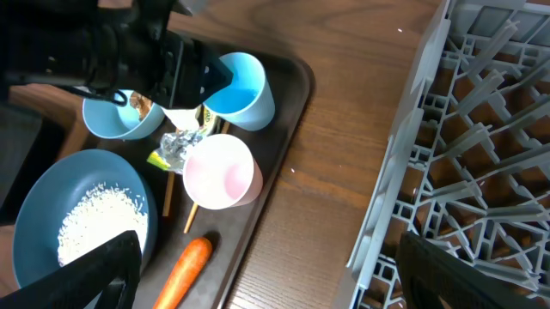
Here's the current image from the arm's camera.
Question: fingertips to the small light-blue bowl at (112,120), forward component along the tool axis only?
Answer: ~0.331 metres

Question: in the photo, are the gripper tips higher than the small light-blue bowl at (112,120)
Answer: no

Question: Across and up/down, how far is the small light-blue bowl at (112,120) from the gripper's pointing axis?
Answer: left: 0.246 metres, down: 0.059 metres

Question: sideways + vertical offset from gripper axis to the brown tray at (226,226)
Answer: left: 0.060 metres, down: 0.160 metres

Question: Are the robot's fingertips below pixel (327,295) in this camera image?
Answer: no

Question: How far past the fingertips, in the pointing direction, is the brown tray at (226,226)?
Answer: ~0.211 metres

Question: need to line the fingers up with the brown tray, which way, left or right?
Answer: left

